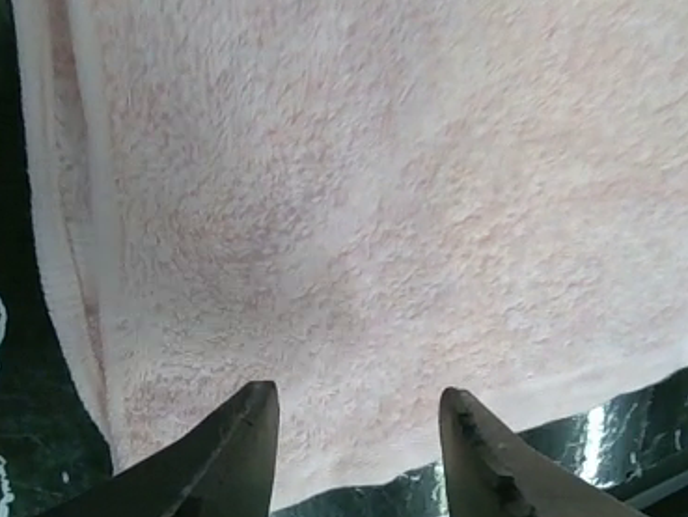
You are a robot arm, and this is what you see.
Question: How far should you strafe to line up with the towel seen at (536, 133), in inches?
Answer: right 1.7 in

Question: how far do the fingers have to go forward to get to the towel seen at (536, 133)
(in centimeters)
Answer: roughly 6.8 cm

